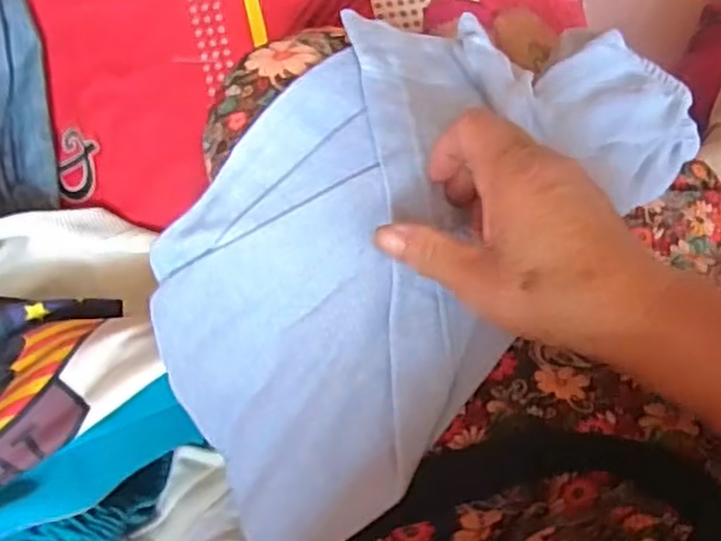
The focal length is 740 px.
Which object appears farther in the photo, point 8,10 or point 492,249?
point 8,10

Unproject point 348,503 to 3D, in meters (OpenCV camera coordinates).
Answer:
(-0.005, 0.119, 0.383)

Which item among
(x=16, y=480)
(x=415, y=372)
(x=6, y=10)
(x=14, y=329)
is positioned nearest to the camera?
(x=415, y=372)

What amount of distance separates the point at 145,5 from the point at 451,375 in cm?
36.1

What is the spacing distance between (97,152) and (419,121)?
0.27 metres

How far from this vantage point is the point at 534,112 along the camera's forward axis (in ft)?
1.34

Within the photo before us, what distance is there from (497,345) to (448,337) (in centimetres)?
3.6

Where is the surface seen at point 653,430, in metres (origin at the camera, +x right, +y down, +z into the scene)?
(0.153, 0.084, 0.374)

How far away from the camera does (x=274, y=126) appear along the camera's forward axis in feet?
1.24

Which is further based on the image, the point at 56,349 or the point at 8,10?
the point at 8,10

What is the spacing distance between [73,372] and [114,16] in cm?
26.4

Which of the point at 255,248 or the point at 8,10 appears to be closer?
the point at 255,248

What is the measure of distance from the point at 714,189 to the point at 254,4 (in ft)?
1.20

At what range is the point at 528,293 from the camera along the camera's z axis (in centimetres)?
30.5

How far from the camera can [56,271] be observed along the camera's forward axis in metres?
0.54

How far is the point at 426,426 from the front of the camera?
37.9 cm

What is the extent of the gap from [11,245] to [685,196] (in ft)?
1.54

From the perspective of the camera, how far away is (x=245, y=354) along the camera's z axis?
1.273 ft

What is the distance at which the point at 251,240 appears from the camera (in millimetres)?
373

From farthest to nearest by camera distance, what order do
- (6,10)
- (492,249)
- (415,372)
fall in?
(6,10)
(415,372)
(492,249)

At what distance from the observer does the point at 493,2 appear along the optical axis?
1.835 ft

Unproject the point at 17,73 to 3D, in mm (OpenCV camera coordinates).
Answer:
(-244, -142, 566)

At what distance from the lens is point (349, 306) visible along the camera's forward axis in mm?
369
